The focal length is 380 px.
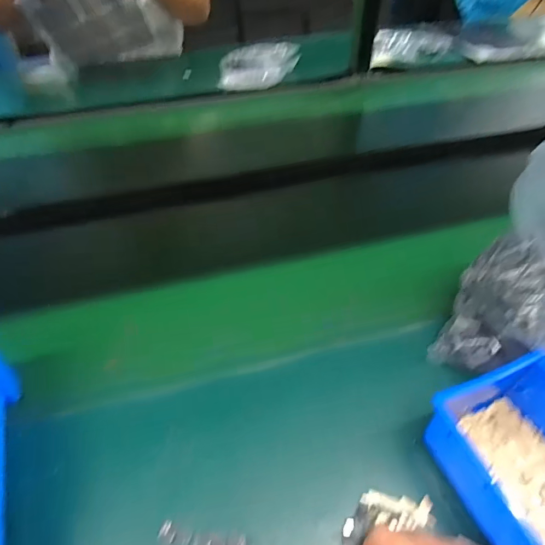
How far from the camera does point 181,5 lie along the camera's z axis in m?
0.970

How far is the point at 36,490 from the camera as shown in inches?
11.81

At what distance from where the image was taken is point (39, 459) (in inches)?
12.46

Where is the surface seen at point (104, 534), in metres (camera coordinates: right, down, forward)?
(-0.131, 0.204, 0.299)

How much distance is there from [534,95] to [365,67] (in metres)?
0.489

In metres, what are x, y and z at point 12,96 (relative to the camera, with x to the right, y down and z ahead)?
(-0.783, -0.530, 1.157)

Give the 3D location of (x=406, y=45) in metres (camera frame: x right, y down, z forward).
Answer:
(0.357, -0.603, 1.021)

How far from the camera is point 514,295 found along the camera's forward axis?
0.325 metres

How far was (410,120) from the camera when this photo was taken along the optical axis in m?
1.224

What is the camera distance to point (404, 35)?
3.538 ft

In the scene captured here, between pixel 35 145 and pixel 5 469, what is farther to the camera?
pixel 35 145

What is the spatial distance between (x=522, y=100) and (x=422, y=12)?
1.874ft

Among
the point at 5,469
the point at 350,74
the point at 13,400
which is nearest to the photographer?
the point at 5,469

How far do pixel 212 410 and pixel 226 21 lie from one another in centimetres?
250.2

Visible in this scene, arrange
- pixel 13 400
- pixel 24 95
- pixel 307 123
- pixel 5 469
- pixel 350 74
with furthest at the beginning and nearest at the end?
1. pixel 24 95
2. pixel 307 123
3. pixel 350 74
4. pixel 13 400
5. pixel 5 469

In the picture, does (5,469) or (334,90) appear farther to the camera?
(334,90)

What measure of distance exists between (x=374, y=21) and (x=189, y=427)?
0.844 metres

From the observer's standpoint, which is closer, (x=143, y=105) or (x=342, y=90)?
(x=342, y=90)

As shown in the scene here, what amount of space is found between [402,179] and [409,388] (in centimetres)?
39.8

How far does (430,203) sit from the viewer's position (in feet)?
2.106

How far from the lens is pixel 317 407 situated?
0.387m

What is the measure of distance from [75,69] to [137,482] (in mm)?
1022

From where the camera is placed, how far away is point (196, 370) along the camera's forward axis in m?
0.405
